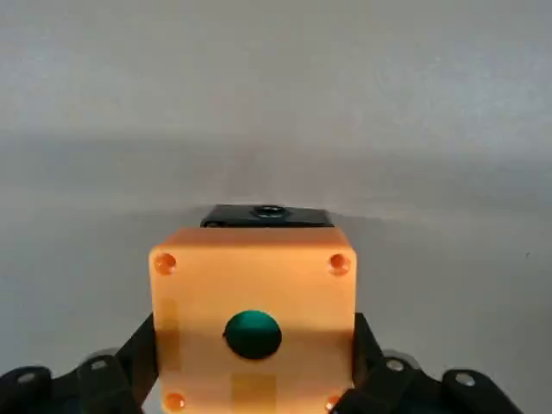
the spot at pixel (365, 19) depth = 0.176 m
the spot at pixel (355, 70) distance from lens = 0.182 m
the spot at pixel (438, 234) compared to the spot at pixel (228, 311), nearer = the spot at pixel (228, 311)
the spot at pixel (28, 86) depth estimate = 0.187 m
